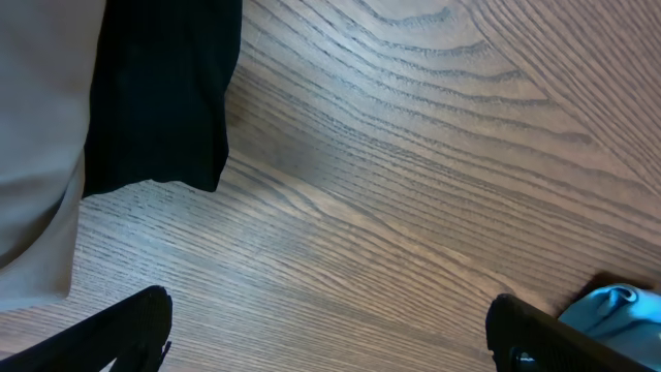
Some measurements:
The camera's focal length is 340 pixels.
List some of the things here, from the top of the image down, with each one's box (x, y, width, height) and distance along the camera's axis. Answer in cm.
- black cloth: [85, 0, 157, 196]; 10.4 cm
- beige cloth: [0, 0, 104, 310]; 7.1 cm
- light blue cloth: [559, 284, 102, 88]; 28.0 cm

